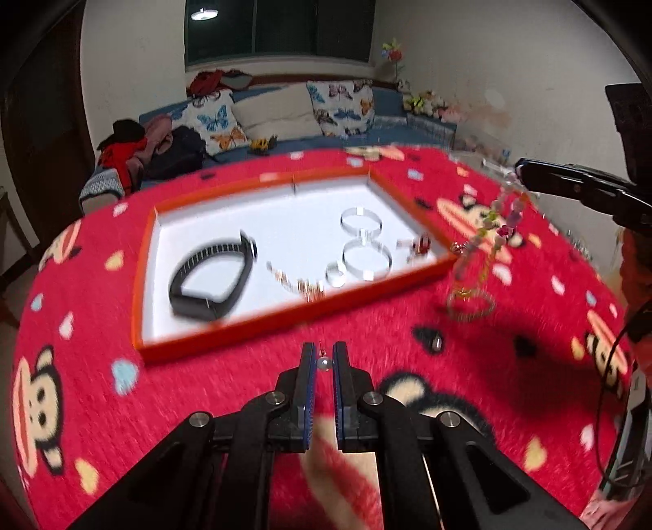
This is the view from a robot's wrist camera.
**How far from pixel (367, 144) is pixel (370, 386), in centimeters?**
176.2

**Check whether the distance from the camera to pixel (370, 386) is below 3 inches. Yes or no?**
no

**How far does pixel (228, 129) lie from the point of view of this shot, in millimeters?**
1297

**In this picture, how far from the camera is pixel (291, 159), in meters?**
0.411

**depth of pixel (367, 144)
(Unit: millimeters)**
1519

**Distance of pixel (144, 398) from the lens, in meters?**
0.138

